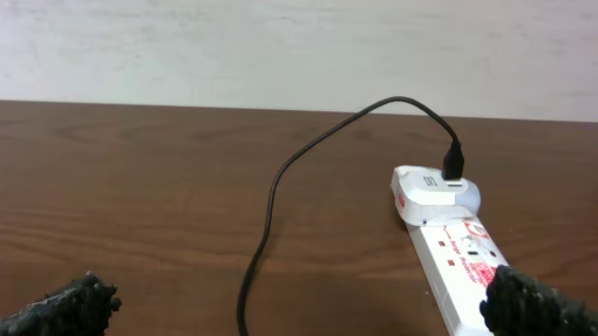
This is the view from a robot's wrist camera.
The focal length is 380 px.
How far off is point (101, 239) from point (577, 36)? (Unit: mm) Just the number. 683
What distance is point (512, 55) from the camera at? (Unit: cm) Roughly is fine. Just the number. 58
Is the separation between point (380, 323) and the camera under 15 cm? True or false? false
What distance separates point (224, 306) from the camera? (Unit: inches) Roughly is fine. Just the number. 11
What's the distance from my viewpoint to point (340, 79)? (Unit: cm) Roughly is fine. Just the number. 60
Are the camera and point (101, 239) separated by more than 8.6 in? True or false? true
